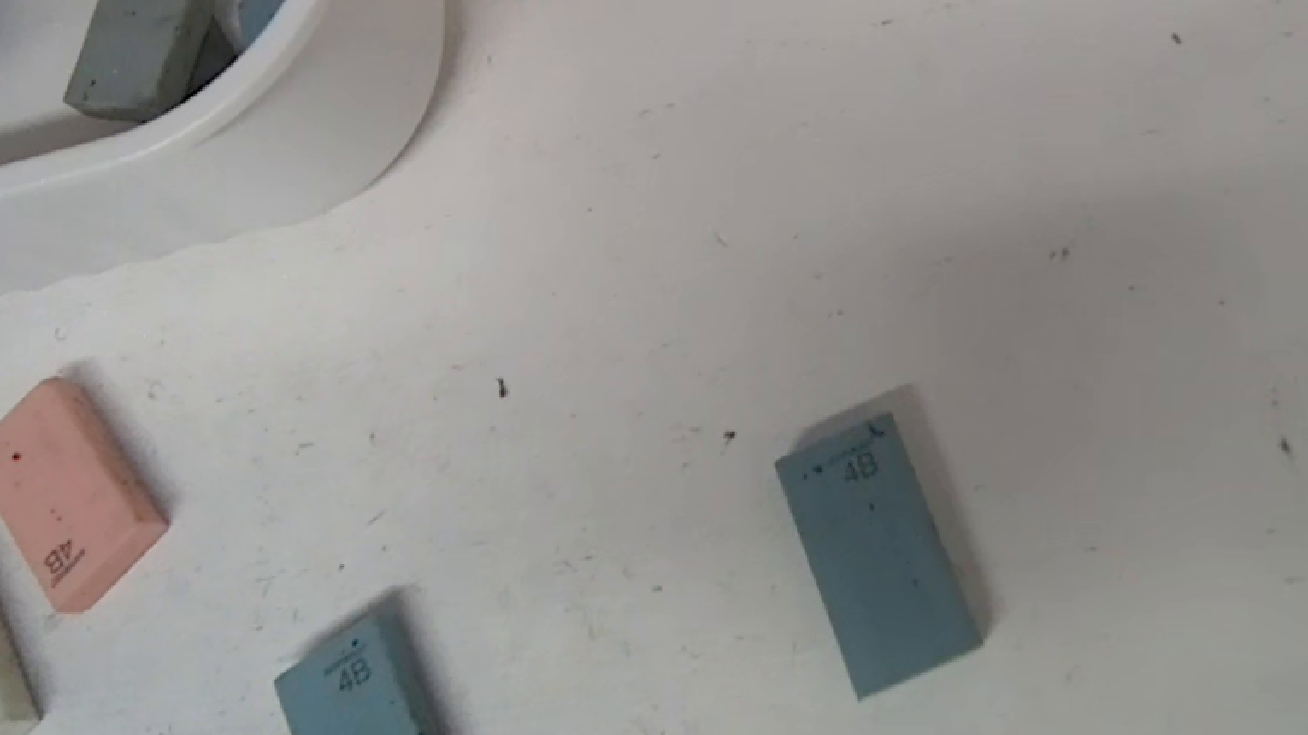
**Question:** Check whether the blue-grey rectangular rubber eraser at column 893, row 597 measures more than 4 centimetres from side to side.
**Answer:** No

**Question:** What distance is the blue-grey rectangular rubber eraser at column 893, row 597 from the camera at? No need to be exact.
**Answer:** 21 centimetres

